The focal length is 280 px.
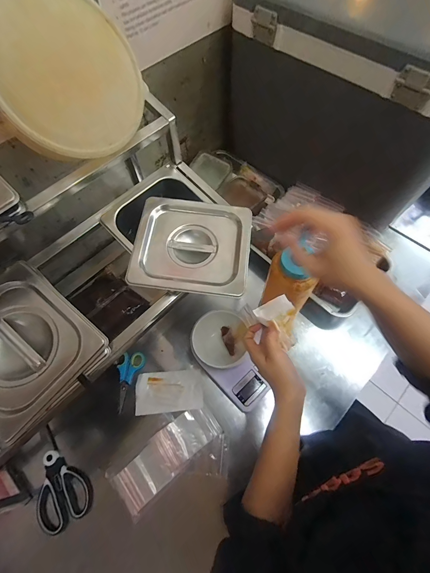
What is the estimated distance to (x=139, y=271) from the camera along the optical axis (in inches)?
15.95

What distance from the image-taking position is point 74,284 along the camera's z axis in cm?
66.3

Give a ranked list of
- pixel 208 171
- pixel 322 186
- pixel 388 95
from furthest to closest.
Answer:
pixel 322 186 → pixel 208 171 → pixel 388 95

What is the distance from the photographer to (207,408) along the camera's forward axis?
546 millimetres

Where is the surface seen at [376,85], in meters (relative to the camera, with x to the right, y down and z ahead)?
(0.259, -0.322, 0.450)

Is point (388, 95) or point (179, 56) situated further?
point (179, 56)

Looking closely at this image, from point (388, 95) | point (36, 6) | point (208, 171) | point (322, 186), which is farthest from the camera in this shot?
point (322, 186)

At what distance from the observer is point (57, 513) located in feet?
1.603

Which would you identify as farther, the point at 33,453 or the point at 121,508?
the point at 33,453

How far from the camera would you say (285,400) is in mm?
374

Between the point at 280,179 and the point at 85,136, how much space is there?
68.5 centimetres

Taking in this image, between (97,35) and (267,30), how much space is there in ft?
1.161

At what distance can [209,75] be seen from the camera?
0.648m

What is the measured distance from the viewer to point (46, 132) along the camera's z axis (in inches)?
12.41

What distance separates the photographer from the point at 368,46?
43.7cm

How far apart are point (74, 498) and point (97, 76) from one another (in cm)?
65.8

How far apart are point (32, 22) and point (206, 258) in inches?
12.79

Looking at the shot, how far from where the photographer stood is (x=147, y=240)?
16.79 inches

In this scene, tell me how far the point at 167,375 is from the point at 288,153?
70.6cm

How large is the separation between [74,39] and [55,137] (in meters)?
0.110

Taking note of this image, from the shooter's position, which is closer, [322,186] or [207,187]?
[207,187]

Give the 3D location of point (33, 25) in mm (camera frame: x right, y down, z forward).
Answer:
(-191, -274, 295)

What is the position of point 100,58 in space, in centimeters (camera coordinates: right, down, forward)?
(-13.6, -27.0, 33.2)
